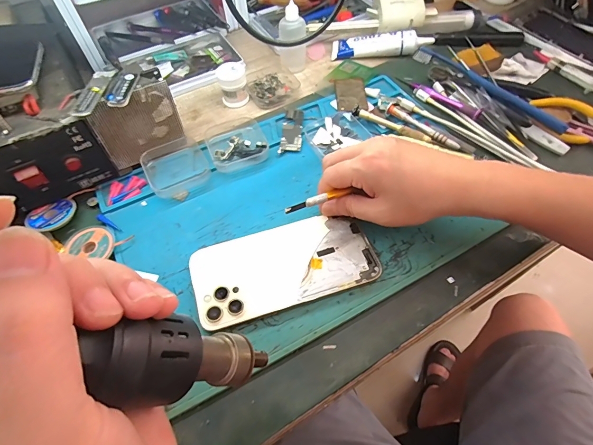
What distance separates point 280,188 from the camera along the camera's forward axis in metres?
0.358

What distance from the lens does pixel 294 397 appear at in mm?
253

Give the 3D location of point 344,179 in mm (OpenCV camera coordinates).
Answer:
(40, -36, 290)

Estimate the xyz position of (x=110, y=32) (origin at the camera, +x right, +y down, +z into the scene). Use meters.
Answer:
(-0.284, -0.291, 0.523)

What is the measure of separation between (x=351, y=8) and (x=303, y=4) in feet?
0.262

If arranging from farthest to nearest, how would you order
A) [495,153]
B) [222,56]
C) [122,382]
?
1. [222,56]
2. [495,153]
3. [122,382]

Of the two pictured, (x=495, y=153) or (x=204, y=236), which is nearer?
(x=204, y=236)

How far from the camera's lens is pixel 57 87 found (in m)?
0.319

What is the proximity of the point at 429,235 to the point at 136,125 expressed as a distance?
30.6 centimetres

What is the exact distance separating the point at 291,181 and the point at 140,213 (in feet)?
0.511

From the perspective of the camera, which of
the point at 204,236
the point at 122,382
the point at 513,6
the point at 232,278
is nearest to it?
the point at 122,382

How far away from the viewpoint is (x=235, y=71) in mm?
413

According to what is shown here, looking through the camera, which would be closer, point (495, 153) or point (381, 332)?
point (381, 332)

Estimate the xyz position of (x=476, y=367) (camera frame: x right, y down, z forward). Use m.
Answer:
(0.299, 0.241, 0.568)

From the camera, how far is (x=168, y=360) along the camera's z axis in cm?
13.4

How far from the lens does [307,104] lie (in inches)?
16.86

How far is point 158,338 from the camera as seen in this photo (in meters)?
0.133

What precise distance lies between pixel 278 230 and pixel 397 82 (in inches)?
10.70

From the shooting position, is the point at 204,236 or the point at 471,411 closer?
the point at 204,236

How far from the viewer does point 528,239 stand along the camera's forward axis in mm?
315

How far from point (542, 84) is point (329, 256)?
399 mm

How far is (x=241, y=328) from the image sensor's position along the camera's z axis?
0.283m

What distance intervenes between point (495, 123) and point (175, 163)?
1.197ft
